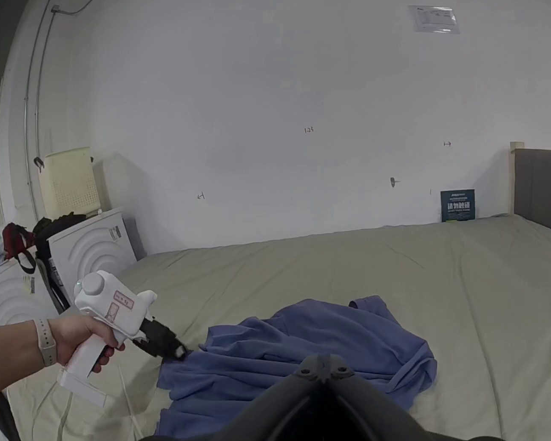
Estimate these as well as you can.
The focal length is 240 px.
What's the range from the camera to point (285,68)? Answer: 101.5 cm
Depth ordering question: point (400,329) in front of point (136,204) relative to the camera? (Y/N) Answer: Y
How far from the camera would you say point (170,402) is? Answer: 31.0 cm
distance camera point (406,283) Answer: 48.6 cm
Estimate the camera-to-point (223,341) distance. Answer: 38.5 cm
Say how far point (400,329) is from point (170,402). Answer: 40.5 cm
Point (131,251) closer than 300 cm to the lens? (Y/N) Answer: Y
